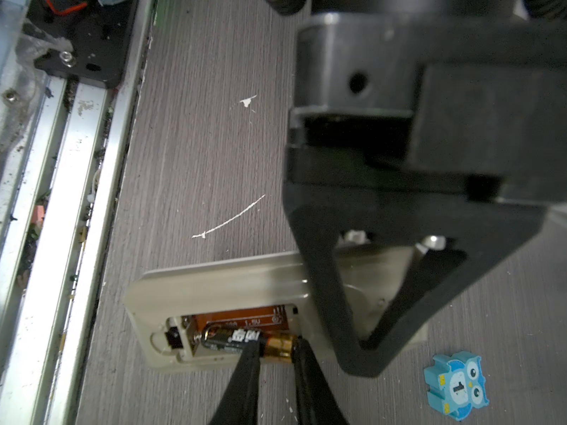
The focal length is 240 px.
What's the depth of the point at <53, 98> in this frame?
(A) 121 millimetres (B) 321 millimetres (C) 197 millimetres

(C)

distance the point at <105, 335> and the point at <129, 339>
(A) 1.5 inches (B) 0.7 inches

(B)

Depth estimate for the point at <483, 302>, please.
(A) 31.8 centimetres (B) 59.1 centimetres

(A)

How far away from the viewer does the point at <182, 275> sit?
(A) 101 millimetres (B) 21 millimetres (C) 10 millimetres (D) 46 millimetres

(A)

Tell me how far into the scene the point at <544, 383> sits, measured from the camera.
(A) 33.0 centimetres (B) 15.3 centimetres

(A)

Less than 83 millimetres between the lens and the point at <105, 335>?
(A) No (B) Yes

(A)

